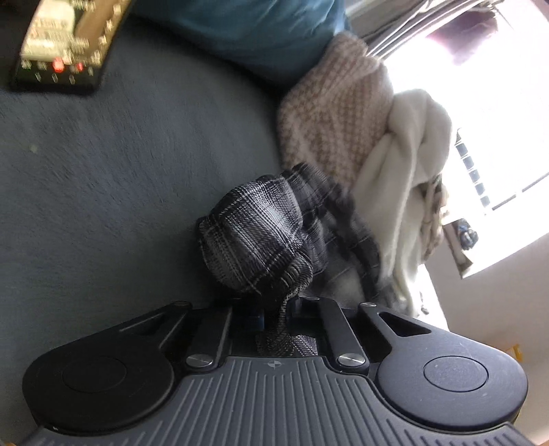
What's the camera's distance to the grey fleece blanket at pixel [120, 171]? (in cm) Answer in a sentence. Along the camera's viewing axis, the grey fleece blanket at pixel [120, 171] is 14.1 centimeters out.
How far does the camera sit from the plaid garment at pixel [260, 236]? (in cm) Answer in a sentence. The camera is separated from the plaid garment at pixel [260, 236] by 11.4 centimeters.
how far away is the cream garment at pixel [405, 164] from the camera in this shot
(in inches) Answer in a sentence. Looking through the camera, the cream garment at pixel [405, 164] is about 13.1 inches away.
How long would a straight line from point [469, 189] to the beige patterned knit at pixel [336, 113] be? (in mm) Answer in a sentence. The distance from point [469, 189] to the beige patterned knit at pixel [336, 113] is 2099 millimeters.
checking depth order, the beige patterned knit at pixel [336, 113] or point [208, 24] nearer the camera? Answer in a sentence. Between point [208, 24] and the beige patterned knit at pixel [336, 113], the nearer to the camera turns out to be point [208, 24].
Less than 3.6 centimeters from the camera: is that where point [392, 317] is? no
